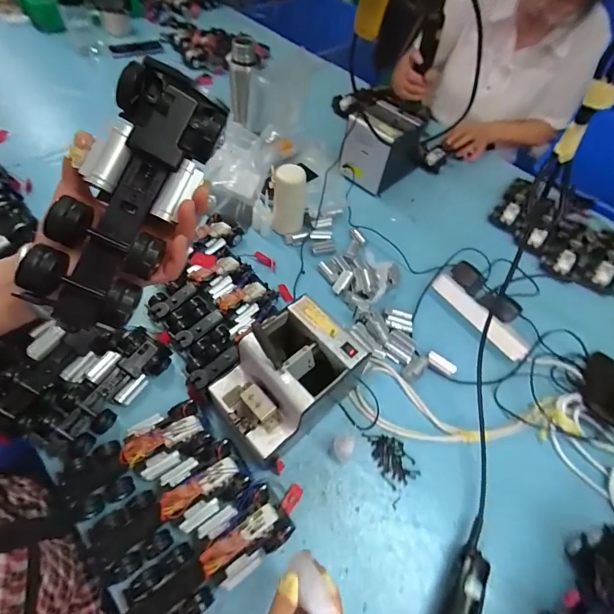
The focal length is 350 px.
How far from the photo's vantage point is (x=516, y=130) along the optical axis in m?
0.95

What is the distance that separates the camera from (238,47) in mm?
802

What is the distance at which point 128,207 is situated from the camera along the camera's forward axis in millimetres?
267

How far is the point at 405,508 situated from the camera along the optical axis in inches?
19.14

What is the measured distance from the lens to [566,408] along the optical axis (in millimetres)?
570

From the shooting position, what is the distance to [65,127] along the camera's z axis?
118.2cm

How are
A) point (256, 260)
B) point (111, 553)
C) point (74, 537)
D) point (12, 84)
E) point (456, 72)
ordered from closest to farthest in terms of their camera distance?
point (111, 553), point (74, 537), point (256, 260), point (456, 72), point (12, 84)

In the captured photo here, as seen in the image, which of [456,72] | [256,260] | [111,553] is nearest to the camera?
[111,553]

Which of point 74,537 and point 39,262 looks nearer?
point 39,262

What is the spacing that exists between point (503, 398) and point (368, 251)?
37.9 centimetres

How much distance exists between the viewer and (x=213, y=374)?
536 mm

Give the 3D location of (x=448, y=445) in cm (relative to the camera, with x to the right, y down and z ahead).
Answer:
(21.4, 21.0, 53.1)

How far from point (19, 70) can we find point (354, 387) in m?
1.51

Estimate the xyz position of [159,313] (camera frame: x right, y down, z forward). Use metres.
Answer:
(-0.248, 0.011, 0.592)

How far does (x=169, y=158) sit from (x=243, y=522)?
414 millimetres

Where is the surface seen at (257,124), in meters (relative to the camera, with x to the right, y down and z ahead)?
(-0.138, -0.509, 0.979)

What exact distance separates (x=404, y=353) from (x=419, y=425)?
0.12 m

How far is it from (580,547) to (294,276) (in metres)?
0.59

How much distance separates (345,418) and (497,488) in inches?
10.03

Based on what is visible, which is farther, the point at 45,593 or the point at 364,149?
the point at 364,149

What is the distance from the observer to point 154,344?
0.55m

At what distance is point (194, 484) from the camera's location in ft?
1.44

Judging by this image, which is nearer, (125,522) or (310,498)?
(125,522)
